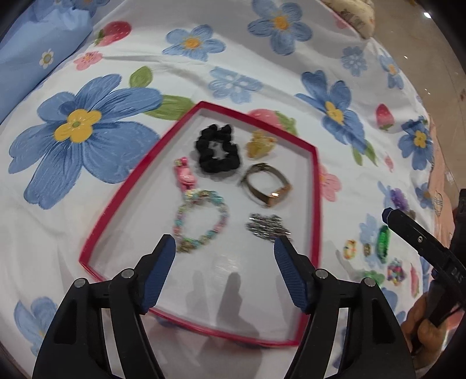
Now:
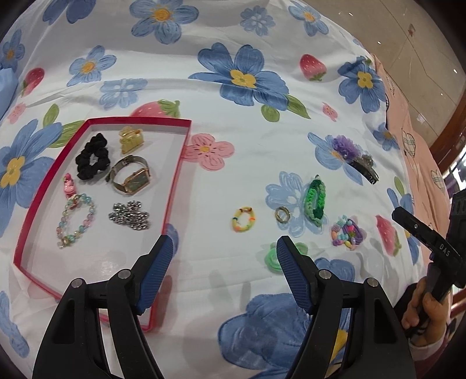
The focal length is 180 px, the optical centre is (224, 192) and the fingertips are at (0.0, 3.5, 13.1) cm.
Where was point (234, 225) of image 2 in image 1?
[346, 253]
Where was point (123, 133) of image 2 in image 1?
[255, 136]
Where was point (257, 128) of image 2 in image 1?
[352, 169]
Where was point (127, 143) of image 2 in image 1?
[259, 148]
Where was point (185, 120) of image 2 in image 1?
[309, 145]
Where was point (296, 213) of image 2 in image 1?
[372, 250]
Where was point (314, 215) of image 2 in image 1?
[383, 254]
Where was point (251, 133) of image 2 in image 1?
[349, 173]
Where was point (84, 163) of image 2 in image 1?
[209, 153]
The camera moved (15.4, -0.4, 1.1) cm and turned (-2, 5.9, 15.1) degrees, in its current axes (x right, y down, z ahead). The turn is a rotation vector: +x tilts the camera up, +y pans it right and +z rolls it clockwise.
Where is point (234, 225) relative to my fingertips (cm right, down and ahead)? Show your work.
Same point in image 1: (346, 253)
Lens distortion: too large to triangulate
Estimated depth ≈ 21.2 cm
Right of the camera = (x − centre x) × depth ÷ focal length = (234 − 224) × 21.2 ÷ 180 = 1.2 cm
Down from the camera = (y − centre y) × depth ÷ focal length = (225 − 192) × 21.2 ÷ 180 = 3.9 cm
Offset = (right, down, depth) − fingertips = (1.2, 3.9, 21.2) − (0.0, 3.5, 13.1) = (1.2, 0.4, 8.1) cm
Between the fingers? no
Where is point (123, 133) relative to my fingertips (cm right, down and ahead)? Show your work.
Same point in image 1: (255, 136)
Lens distortion: too large to triangulate
Estimated depth ≈ 23.8 cm
Right of the camera ≈ -15.8 cm
Down from the camera ≈ -9.0 cm
Offset = (right, down, depth) − fingertips = (-15.8, -9.0, 23.8) − (0.0, 3.5, 13.1) = (-15.8, -12.5, 10.7) cm
Between the fingers? no
